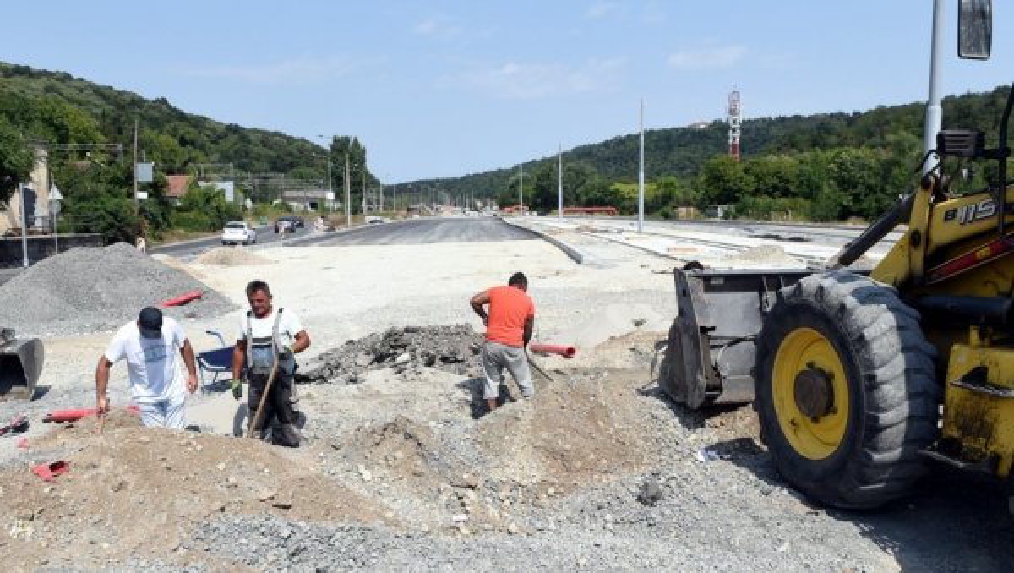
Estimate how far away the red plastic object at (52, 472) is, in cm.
541.4
